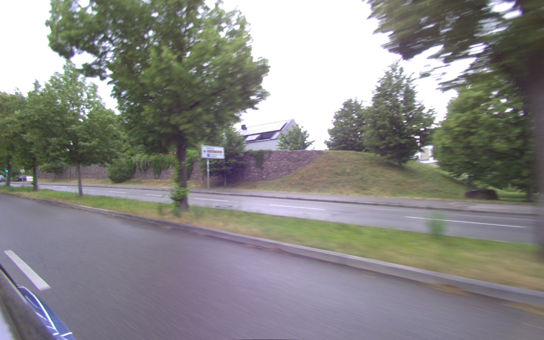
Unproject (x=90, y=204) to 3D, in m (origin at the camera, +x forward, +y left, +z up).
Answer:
(12.71, 7.95, -1.54)

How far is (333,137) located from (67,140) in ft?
79.8

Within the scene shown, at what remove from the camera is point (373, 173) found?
21987 mm

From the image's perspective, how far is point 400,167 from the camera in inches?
931

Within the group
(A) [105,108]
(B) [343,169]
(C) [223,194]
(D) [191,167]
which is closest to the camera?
(A) [105,108]

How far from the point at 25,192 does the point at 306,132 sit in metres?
25.0

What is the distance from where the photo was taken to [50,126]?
14.6 metres

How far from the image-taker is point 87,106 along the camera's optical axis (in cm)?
1567

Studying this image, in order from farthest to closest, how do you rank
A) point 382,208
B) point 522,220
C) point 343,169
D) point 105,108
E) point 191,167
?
point 191,167, point 343,169, point 105,108, point 382,208, point 522,220

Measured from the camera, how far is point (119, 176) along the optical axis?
3939 cm

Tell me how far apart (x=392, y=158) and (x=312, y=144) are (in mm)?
8909

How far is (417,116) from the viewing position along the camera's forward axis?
2318cm

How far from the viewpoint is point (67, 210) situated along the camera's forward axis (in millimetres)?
12189

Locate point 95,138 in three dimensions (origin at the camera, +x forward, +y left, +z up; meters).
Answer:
(15.60, 9.49, 1.65)

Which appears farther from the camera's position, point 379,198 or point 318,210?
point 379,198

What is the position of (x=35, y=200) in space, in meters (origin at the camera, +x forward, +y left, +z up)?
(16.73, 13.75, -1.79)

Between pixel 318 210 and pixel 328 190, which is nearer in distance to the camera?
pixel 318 210

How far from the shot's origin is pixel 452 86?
16.1 ft

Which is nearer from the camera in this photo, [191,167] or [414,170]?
[414,170]

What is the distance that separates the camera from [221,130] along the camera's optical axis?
26.7 ft

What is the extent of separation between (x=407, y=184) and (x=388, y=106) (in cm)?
620

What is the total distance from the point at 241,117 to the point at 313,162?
17.7 meters

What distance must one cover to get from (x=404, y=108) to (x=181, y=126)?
65.2 ft
